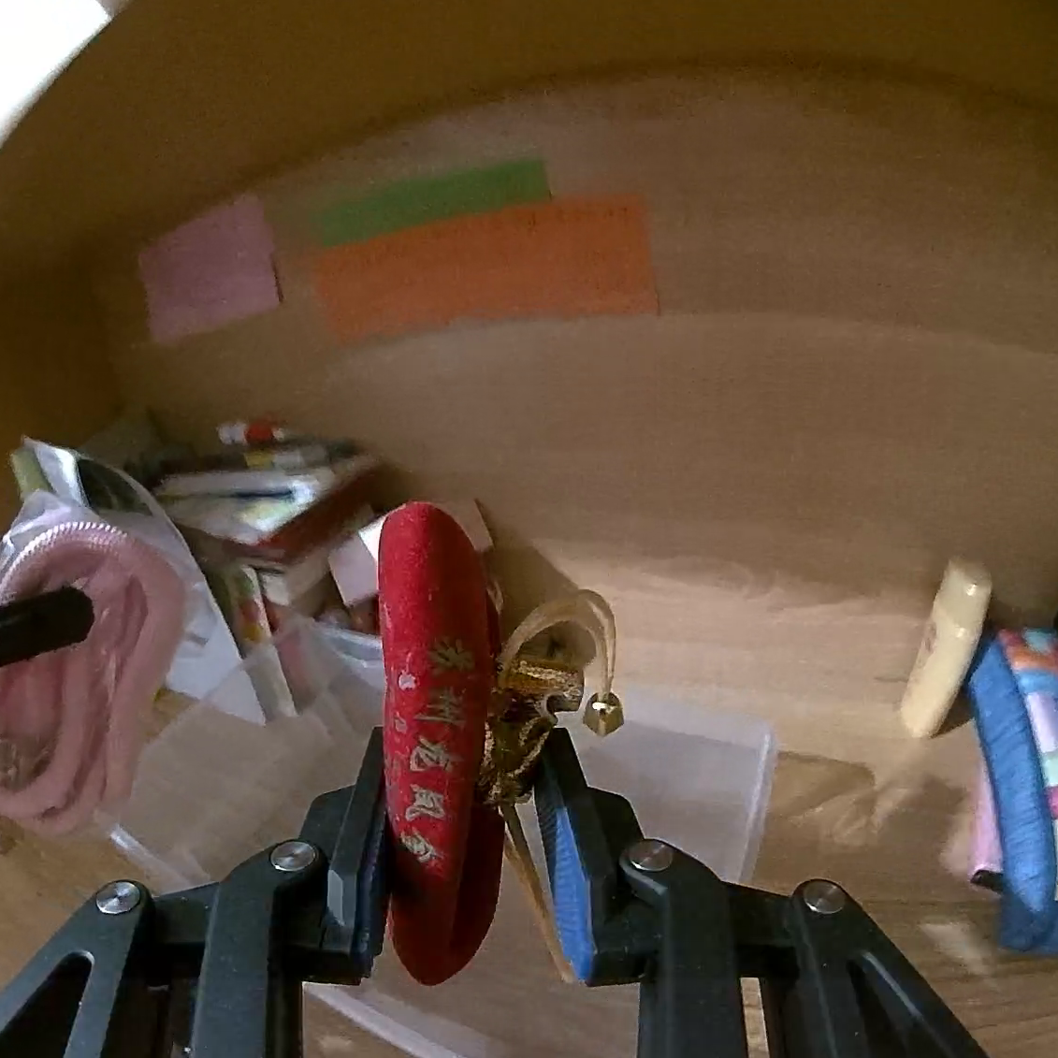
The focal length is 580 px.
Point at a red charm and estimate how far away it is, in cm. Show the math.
Position in the image: (434, 601)
Edge pixels: (384, 745), (483, 741)
Size in pixels = √((483 − 384)² + (745 − 741)²) = 99 px
Physical size ≈ 1.5 cm
Distance = focal length × physical size / size in pixels = 580 × 1.5 / 99 = 8.8 cm
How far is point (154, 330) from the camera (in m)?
0.39
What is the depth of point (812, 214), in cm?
18.5
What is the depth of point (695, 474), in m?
0.29
